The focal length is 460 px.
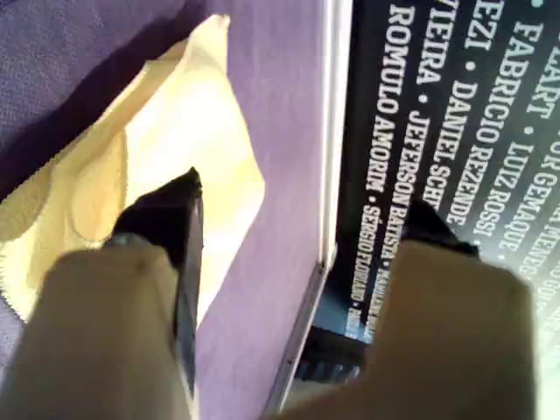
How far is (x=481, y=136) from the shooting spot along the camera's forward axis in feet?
1.98

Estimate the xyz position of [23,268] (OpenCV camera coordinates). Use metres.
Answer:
(-0.071, 0.015, 0.137)

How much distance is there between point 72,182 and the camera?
0.15 metres

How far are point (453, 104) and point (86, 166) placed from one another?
0.54m

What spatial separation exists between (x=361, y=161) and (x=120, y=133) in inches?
23.08

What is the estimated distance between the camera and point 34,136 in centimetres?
14.7

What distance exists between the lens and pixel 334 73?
1.753 feet

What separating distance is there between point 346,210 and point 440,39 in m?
0.35

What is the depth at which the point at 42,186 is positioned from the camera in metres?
0.14

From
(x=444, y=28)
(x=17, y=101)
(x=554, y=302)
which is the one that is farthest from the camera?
(x=554, y=302)

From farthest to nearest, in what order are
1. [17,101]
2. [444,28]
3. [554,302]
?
1. [554,302]
2. [444,28]
3. [17,101]

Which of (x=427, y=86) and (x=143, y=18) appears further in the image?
(x=427, y=86)

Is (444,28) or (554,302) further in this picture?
(554,302)

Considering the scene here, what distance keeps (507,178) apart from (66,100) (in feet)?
2.08

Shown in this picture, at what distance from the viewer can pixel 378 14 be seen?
1.731ft

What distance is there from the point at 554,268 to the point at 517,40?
1.354ft

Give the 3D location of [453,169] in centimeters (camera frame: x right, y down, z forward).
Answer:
(27.7, -6.9, 66.0)

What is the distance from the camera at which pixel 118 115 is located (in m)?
0.17

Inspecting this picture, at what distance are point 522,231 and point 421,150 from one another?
0.706ft

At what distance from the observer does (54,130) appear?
0.15 m

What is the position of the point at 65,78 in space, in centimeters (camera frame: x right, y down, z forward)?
(-6.6, -4.6, 15.3)

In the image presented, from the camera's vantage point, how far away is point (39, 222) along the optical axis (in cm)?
13.6

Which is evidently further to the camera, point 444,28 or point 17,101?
point 444,28
